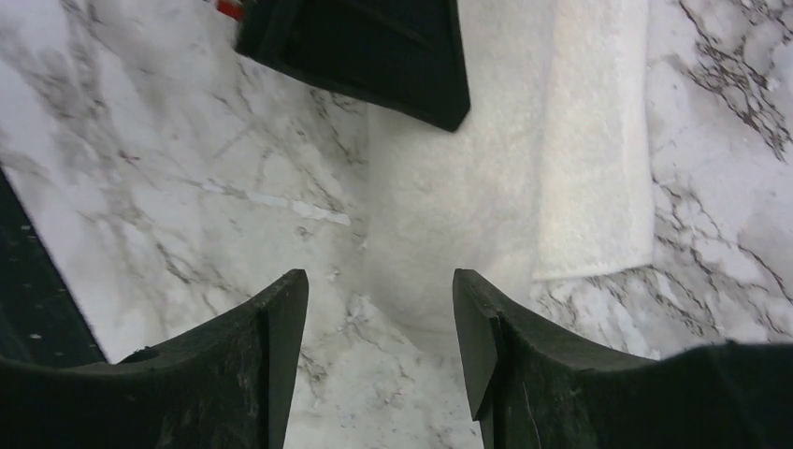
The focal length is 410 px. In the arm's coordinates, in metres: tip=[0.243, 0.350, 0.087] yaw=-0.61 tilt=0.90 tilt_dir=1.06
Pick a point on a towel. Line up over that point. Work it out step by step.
Towel: at (511, 198)
Where the gripper would land: (394, 268)
Offset right in the image ≈ 0.051 m
Offset up in the image ≈ 0.031 m
Image right, in the arm's axes = (cos(yaw), sin(yaw)) = (cos(-0.61), sin(-0.61)) = (0.820, -0.573)
Image up, in the arm's axes = (-sin(yaw), cos(yaw)) = (0.573, 0.820)
Move = offset right × image right + offset up × image up = 0.051 × (0.820, -0.573) + 0.031 × (0.573, 0.820) = (0.060, -0.004) m
Goal = tip + move = (0.243, 0.350) + (0.060, -0.004) = (0.303, 0.346) m
Distance to move = √(0.060² + (-0.004)²) = 0.060 m
Already lined up (within 0.02 m)? 0.060 ≥ 0.02, so no
